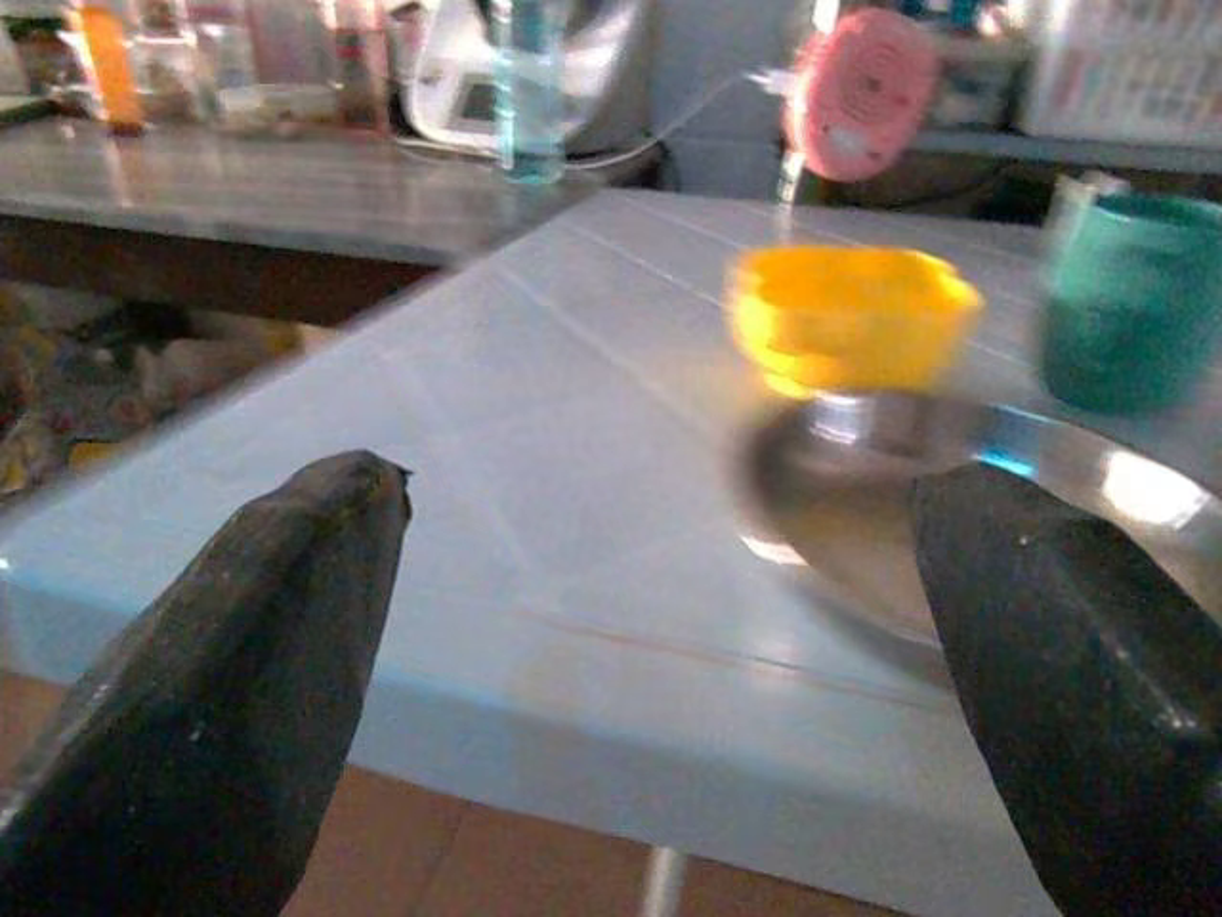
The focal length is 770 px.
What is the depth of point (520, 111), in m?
0.79
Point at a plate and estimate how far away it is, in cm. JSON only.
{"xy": [833, 467], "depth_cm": 28.5}
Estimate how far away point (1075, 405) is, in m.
0.38
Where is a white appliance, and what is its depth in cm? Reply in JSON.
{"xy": [608, 29], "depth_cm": 92.1}
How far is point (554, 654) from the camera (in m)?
0.20
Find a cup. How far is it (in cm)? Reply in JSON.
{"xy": [1135, 281], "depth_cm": 33.7}
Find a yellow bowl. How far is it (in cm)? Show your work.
Pixel: (825, 316)
Edges: (730, 321), (972, 321)
Size in the image = 972 - 730 = 242 px
True size: about 10.2 cm
Distance from the camera = focal length * true size / size in the image = 770 * 10.2 / 242 = 32.5 cm
